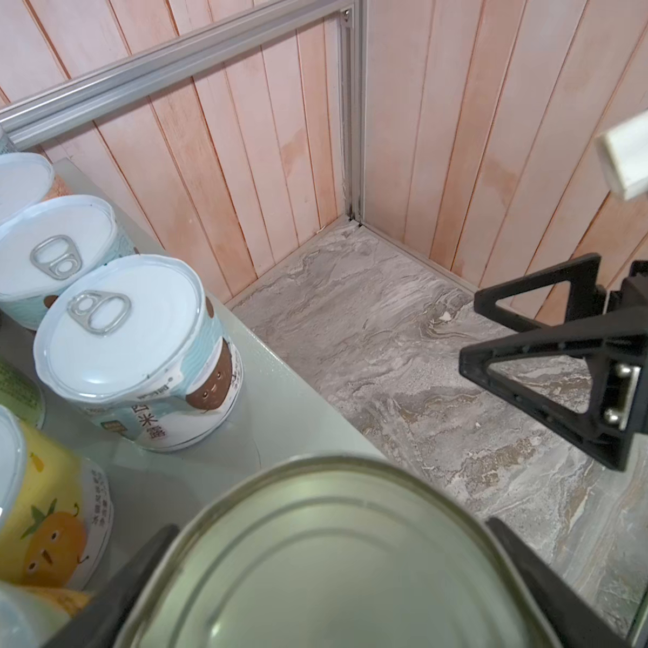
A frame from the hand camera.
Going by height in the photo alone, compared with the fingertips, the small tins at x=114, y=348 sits higher.
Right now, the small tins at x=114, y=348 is 12.1 cm from the gripper tips.
